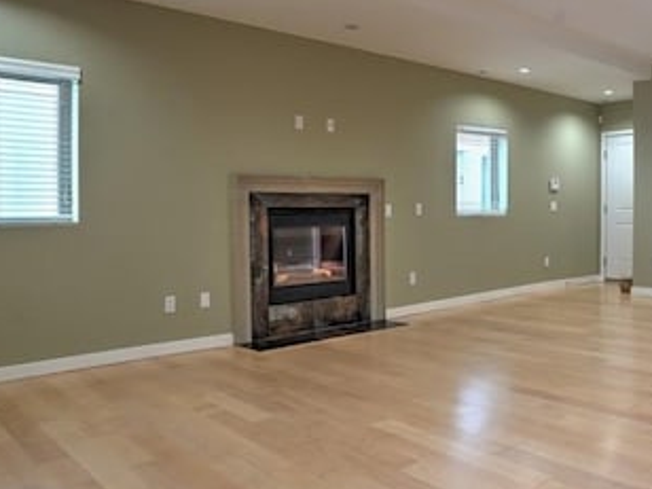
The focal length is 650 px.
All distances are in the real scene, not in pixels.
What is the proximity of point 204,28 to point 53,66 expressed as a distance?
1157 millimetres

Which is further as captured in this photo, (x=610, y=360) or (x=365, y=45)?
(x=365, y=45)

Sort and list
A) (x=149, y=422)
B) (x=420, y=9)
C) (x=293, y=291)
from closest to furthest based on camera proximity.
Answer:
(x=149, y=422)
(x=420, y=9)
(x=293, y=291)

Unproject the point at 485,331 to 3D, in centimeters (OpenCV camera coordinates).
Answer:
(143, 77, 562)

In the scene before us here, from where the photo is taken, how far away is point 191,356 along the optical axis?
5.24 metres

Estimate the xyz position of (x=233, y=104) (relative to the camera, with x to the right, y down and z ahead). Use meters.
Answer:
(-0.71, -1.16, 5.55)

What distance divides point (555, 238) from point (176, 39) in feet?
17.7

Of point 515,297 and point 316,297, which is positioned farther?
point 515,297

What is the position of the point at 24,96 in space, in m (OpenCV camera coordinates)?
(-1.94, -1.00, 4.77)

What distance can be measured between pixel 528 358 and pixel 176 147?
10.2ft

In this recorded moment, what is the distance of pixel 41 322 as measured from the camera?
483 centimetres

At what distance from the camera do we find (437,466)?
2.77 meters

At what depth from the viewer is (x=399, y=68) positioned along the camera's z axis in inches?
259

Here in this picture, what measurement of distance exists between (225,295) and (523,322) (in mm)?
2691

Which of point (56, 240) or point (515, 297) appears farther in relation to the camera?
point (515, 297)

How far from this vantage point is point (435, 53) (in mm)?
6254

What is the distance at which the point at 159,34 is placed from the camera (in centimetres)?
517

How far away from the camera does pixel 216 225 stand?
5.53 metres

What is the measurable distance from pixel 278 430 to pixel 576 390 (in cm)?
173

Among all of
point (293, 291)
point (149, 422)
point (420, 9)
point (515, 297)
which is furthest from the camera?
point (515, 297)

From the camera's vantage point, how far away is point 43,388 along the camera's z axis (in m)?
4.51

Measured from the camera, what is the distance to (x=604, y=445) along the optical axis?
111 inches

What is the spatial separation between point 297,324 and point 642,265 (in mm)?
4283
